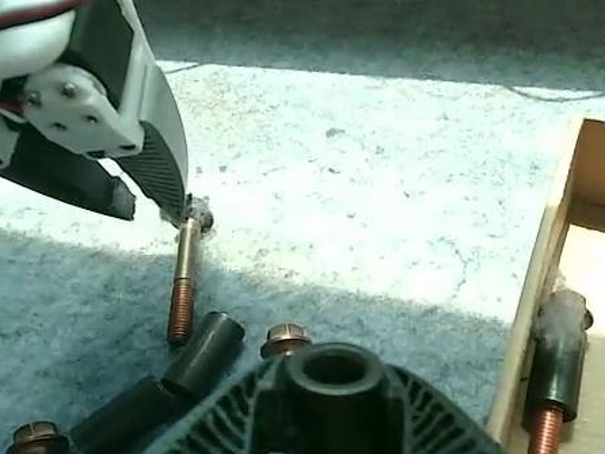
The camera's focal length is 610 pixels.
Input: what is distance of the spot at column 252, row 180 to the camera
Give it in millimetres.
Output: 323 mm, roughly.
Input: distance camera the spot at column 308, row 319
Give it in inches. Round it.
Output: I'd say 10 in.
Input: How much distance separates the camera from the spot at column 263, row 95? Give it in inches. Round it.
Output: The camera is 15 in from the spot at column 263, row 95.
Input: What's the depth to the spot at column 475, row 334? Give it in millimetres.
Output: The camera is 241 mm from the spot at column 475, row 334.
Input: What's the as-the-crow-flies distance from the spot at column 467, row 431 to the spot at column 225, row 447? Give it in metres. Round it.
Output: Straight line: 0.04 m.
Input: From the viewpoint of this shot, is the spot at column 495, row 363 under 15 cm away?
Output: No.
